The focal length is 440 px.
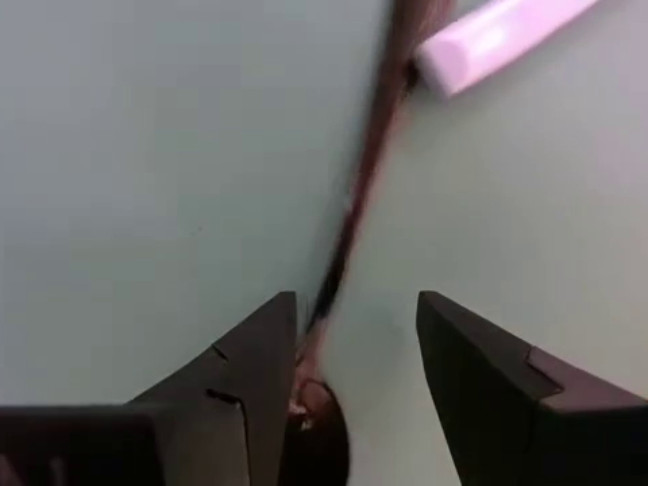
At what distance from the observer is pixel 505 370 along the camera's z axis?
68 mm

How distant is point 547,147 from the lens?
0.114 meters

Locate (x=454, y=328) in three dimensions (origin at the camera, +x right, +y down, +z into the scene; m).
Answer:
(0.025, 0.017, 0.085)

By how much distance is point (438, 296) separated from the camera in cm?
10.2

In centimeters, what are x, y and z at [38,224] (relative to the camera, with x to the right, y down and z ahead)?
(-6.7, -0.4, 10.2)

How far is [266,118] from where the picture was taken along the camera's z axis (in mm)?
106

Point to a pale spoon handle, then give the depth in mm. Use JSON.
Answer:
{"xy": [505, 33], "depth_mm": 104}

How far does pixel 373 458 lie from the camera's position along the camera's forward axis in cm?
11.6

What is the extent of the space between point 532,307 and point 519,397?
0.197 ft

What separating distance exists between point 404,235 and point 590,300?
0.056 m

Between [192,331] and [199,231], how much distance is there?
2.5cm

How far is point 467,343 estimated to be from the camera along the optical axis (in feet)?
0.260

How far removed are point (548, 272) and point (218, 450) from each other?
101mm

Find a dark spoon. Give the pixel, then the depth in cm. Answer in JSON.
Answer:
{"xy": [355, 203], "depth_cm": 11.0}

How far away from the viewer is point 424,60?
0.105m

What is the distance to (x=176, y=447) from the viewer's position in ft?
0.120
